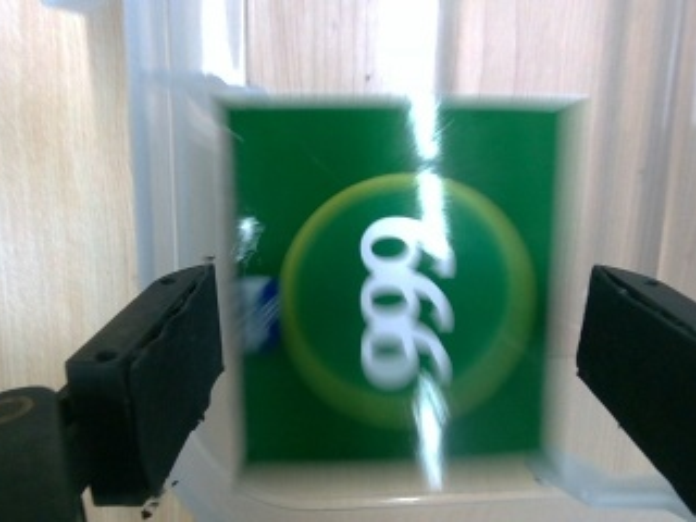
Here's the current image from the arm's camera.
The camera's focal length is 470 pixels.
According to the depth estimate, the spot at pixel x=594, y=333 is 92 millimetres from the camera.
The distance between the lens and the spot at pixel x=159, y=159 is 186 millimetres.
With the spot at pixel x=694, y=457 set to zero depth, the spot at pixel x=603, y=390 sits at 22 millimetres.
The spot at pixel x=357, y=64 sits 185 millimetres from the camera.
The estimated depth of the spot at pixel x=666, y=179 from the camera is 200 millimetres.
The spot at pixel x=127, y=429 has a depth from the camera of 64 millimetres.
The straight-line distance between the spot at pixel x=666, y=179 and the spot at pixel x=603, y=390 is 154 millimetres.
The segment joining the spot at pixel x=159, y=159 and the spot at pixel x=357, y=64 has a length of 86 millimetres.
